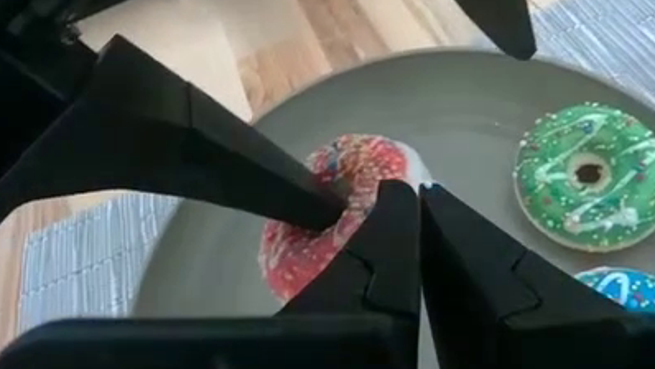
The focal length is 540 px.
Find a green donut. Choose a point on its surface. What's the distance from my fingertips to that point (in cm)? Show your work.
Where the fingertips would meet: pixel (417, 201), depth ≈ 10.9 cm
Green donut: pixel (591, 170), depth ≈ 17.5 cm
Ahead = object depth - fingertip depth = 17.5 - 10.9 = 6.6 cm
Right of the fingertips ≈ 6.3 cm
Down from the fingertips ≈ 0.1 cm
Distance = sqrt(ahead^2 + right^2 + down^2) = sqrt(6.6^2 + 6.3^2 + 0.1^2) = 9.1 cm
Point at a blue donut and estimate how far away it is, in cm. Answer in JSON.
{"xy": [644, 294], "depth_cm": 14.9}
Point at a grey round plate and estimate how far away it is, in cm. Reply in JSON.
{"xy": [450, 99], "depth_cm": 21.4}
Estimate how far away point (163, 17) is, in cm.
31.3
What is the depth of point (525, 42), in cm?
12.8
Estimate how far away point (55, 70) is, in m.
0.09
